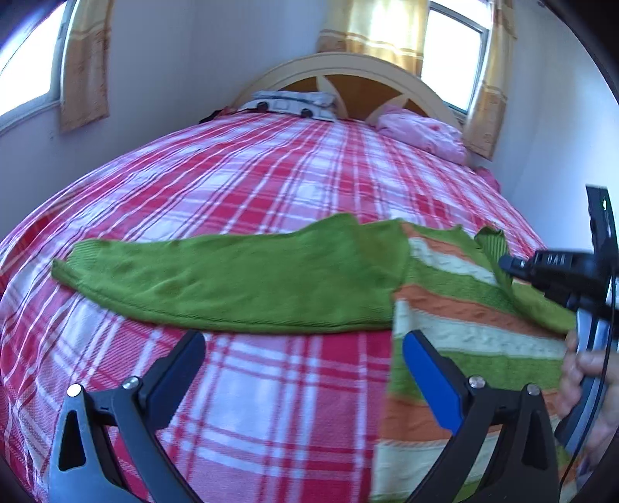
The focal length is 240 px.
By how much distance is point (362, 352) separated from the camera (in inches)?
6.48

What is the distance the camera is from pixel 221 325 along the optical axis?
161 mm

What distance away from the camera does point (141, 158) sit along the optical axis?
405mm

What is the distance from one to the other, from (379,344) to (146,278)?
0.655 ft

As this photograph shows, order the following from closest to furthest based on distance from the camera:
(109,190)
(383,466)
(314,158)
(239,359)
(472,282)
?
1. (383,466)
2. (239,359)
3. (472,282)
4. (109,190)
5. (314,158)

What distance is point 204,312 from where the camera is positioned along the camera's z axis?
0.165 m

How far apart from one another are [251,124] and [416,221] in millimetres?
661

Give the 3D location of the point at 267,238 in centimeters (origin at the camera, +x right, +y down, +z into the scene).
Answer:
(-3.7, -3.3, 24.3)

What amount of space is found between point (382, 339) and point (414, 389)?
48 millimetres

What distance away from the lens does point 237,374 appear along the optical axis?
5.49 inches

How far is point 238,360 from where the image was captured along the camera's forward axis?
0.147m

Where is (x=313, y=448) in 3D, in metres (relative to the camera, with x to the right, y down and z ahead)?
(0.005, 0.100, 0.111)

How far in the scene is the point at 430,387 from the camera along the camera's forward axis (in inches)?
3.07

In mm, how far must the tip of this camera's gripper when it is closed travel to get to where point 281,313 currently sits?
48

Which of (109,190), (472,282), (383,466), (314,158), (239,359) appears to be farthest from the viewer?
(314,158)

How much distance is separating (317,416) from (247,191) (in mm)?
289

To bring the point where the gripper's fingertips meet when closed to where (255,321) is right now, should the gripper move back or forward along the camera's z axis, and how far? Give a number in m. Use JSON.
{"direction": "forward", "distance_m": 0.036}

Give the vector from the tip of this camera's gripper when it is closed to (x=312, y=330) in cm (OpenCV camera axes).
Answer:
(0.7, 0.7, 4.0)

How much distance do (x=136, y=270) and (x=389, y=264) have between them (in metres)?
0.241

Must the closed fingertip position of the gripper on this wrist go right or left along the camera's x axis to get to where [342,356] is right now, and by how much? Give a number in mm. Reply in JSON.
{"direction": "right", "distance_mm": 27}

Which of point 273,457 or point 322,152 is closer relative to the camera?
point 273,457

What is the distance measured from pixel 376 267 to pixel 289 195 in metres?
0.168

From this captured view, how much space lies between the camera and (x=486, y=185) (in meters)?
0.748

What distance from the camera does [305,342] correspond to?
16.6 cm

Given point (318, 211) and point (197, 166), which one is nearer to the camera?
point (318, 211)

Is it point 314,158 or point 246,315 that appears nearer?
point 246,315

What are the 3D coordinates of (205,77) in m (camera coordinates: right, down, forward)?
(-0.653, -1.288, 1.126)
